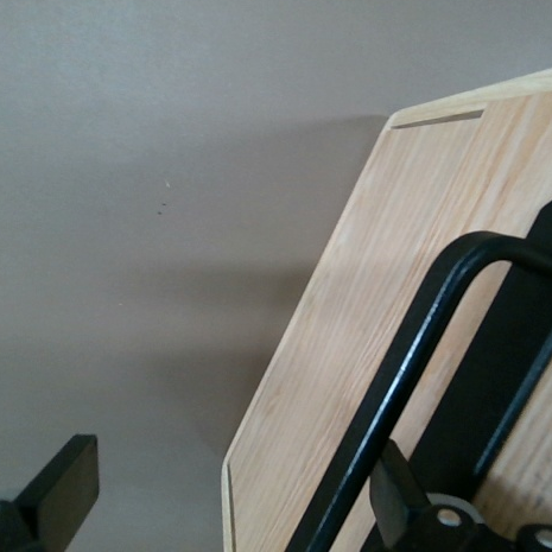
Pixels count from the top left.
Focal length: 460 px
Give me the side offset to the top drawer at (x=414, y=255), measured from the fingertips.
right: 9.1 centimeters
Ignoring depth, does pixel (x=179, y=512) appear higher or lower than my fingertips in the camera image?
lower
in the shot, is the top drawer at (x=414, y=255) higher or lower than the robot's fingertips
higher
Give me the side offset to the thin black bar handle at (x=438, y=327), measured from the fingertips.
right: 5.8 centimeters
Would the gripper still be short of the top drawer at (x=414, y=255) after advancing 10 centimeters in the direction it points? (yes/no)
no
